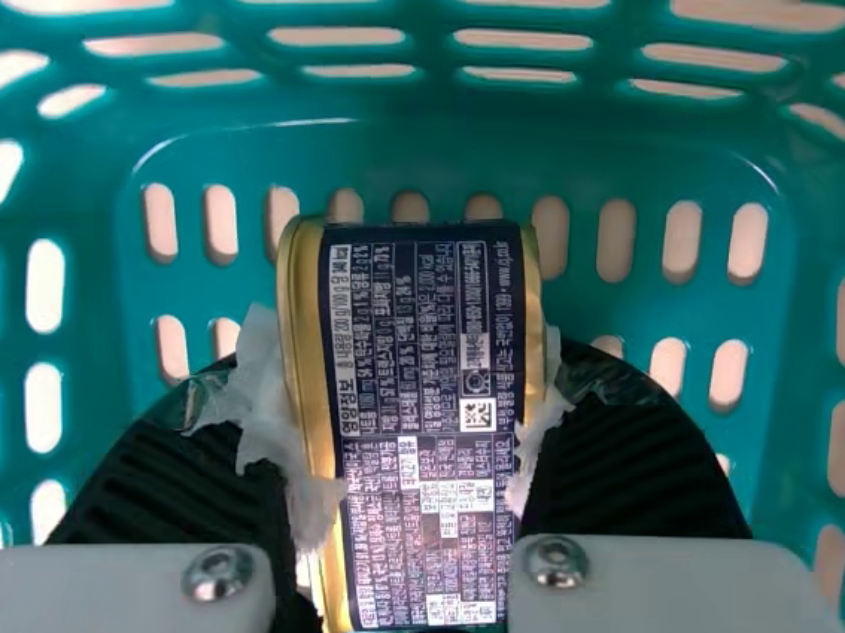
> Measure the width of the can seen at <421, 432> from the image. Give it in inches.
1.7
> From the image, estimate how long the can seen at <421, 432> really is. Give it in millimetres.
82
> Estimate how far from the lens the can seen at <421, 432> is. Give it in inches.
4.3
